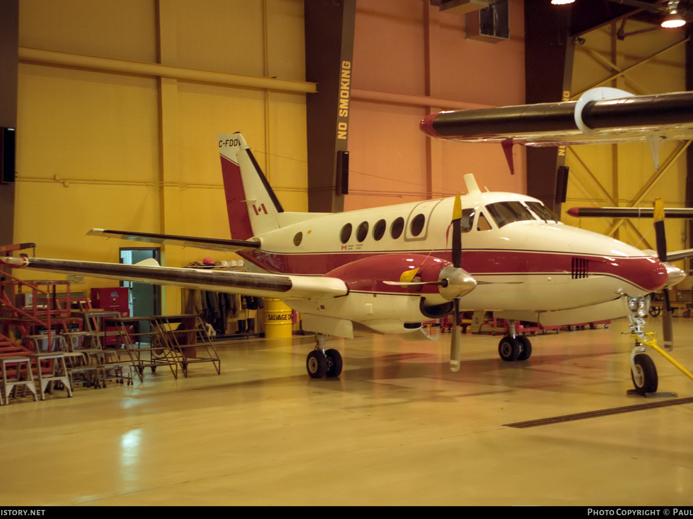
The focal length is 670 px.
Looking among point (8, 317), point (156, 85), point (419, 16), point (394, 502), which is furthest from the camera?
point (419, 16)

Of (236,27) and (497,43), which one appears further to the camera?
(497,43)

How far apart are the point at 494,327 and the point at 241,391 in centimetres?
1025

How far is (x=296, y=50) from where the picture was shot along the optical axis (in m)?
19.6

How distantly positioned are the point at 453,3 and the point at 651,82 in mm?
12534

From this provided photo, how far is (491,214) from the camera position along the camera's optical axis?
10079 mm

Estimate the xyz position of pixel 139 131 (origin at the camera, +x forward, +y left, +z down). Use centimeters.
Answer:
(1728, 529, -329)

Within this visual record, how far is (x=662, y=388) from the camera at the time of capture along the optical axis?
9.07 meters

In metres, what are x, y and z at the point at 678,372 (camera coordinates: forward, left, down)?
(10.53, -5.24, 1.79)

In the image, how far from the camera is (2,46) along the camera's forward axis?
47.3 feet

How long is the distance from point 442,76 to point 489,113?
730 inches

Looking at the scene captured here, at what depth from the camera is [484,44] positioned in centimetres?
2328

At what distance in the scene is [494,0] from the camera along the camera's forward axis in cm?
2041

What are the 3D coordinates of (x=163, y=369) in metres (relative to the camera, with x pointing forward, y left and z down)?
(12.86, 3.50, 2.10)

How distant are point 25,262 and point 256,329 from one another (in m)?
11.3

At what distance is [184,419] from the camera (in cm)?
781

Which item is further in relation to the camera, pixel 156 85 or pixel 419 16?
pixel 419 16

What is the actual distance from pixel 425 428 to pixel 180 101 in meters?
13.4

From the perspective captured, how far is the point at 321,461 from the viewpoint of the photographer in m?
5.69

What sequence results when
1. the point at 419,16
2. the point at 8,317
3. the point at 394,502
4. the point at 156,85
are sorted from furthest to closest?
the point at 419,16 → the point at 156,85 → the point at 8,317 → the point at 394,502

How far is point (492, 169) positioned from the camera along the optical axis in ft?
76.4

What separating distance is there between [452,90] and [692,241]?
12257 millimetres

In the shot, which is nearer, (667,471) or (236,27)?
(667,471)
